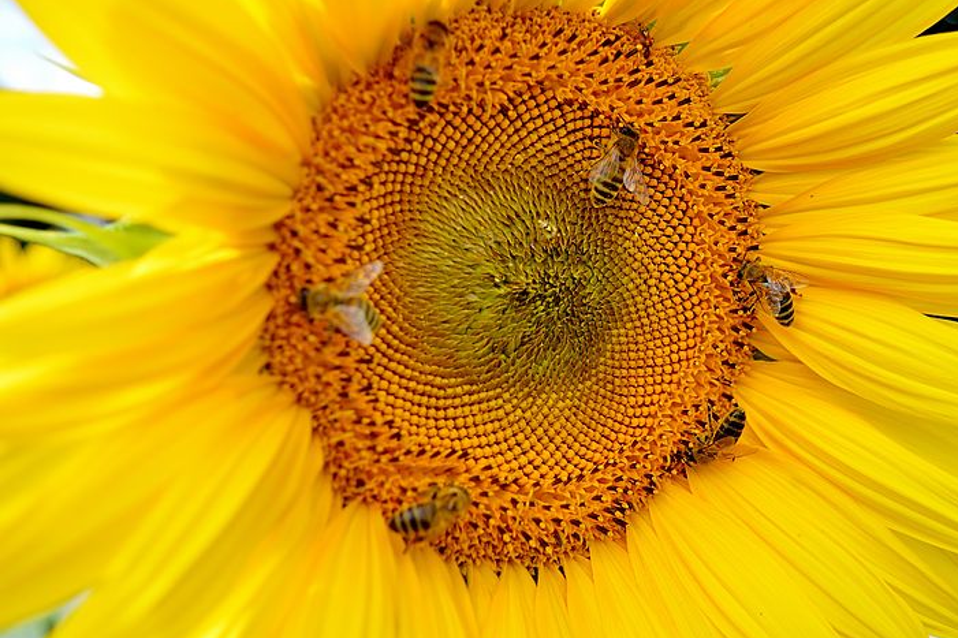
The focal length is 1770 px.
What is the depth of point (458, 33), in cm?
28.2
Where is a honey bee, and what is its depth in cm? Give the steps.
Pixel: (427, 62)
Opposite edges: (417, 107), (436, 19)
Size in the image = sqrt((436 - 417)**2 + (107 - 19)**2) = 90 px
True size ~ 1.4 cm
Depth = focal length * true size / size in the image = 1770 * 1.4 / 90 = 27.5 cm
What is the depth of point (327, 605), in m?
0.266
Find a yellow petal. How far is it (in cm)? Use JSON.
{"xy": [920, 89], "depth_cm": 29.4}
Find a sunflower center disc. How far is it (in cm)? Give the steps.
Pixel: (514, 283)
Opposite edges: (473, 562), (559, 12)
Size in the image = sqrt((559 - 473)**2 + (562 - 12)**2) = 557 px
True size ~ 9.5 cm
Depth = focal length * true size / size in the image = 1770 * 9.5 / 557 = 30.2 cm
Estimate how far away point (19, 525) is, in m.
0.233
